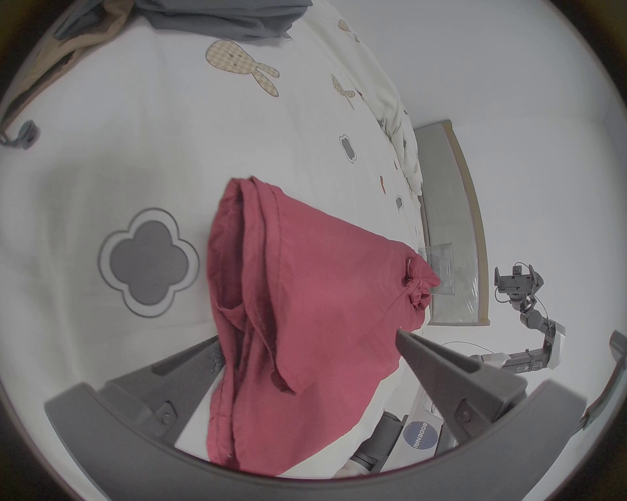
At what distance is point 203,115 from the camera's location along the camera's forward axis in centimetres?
7.6

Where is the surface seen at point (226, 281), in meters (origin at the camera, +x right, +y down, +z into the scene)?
(-0.044, 0.015, 0.080)

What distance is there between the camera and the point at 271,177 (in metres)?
0.116

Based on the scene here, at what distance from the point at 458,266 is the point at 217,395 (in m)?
1.254

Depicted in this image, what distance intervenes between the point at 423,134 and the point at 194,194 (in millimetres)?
1612

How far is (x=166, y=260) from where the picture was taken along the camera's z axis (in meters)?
0.063

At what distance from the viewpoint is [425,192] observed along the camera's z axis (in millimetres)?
1031

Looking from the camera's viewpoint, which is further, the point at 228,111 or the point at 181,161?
the point at 228,111

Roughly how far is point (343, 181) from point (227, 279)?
17.8 cm

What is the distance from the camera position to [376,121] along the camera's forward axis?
43.2 centimetres

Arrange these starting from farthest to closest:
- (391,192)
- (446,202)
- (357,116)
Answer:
(446,202) > (391,192) > (357,116)

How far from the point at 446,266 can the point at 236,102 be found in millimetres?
828

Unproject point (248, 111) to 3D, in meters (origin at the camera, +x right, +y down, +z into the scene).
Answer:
(-0.050, -0.108, 0.102)

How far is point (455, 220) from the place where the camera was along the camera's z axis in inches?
35.10

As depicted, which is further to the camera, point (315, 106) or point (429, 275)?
point (429, 275)

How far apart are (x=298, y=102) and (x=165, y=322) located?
0.227m

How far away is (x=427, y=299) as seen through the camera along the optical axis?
428 mm

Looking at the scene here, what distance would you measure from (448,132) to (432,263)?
109.2 cm

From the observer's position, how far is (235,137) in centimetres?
9.4

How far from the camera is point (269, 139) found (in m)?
0.117

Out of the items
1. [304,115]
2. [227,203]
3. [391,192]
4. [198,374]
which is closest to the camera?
[198,374]

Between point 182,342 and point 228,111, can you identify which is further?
point 228,111

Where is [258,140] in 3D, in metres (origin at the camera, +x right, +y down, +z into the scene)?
(-0.041, -0.082, 0.109)
